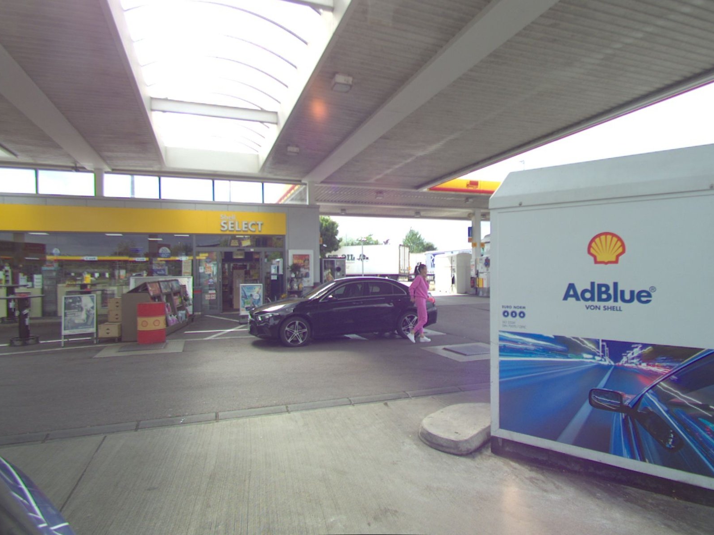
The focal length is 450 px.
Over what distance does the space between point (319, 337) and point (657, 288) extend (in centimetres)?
750

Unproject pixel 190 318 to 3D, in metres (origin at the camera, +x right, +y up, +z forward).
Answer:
(-5.06, -1.53, 13.84)

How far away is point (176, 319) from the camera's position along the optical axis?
12.3 meters

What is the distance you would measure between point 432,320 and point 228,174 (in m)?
9.87

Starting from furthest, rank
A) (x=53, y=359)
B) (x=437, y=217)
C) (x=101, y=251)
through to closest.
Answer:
(x=437, y=217) > (x=101, y=251) > (x=53, y=359)

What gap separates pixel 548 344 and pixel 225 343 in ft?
23.5

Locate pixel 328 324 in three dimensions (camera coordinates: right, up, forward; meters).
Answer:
(-0.62, -1.23, 9.95)

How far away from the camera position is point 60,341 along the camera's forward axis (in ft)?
36.6

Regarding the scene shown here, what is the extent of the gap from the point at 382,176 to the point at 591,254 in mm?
14121

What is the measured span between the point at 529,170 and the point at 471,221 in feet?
94.4

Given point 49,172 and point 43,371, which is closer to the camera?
point 43,371

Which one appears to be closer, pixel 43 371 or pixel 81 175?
pixel 43 371

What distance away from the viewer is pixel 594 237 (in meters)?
3.12

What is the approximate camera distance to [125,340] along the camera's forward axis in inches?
413

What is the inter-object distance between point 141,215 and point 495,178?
14.9 meters

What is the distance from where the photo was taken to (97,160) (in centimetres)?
1384

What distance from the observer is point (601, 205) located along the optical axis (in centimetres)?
311

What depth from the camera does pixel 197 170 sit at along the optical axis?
1554 centimetres

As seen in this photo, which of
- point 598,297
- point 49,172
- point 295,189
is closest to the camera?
point 598,297

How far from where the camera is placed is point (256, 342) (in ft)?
34.2

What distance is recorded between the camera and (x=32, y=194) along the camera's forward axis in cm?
1465

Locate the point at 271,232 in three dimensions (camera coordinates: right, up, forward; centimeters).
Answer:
(-318, 126, 1686)
